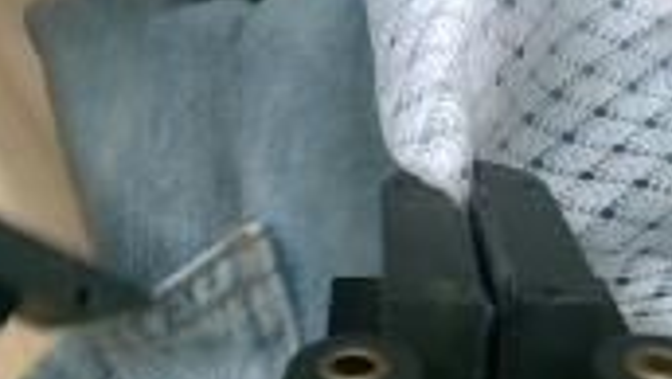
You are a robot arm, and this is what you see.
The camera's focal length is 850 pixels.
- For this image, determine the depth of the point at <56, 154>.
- 28.5 centimeters
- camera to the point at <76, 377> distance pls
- 20.7 centimeters
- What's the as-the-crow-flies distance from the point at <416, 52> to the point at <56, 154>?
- 19.7 centimeters
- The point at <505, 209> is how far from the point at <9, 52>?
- 25.9 centimeters
